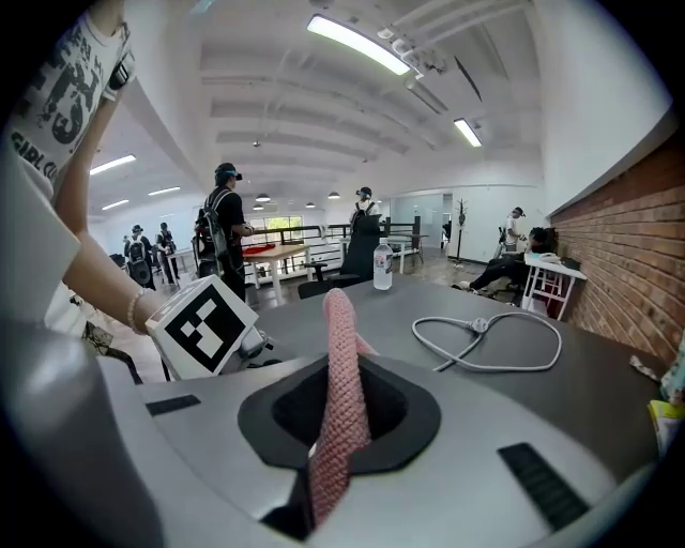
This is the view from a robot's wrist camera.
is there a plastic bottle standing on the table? yes
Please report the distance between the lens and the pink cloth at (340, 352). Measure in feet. About 0.3 feet.
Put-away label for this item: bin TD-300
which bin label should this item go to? TD-300
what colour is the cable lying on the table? white
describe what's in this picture A wide-angle view over a dark table with a pink textured item in the gripper, a coiled cable, a bottle and a marker cube beside someone's arm, with several people in a large white room behind.
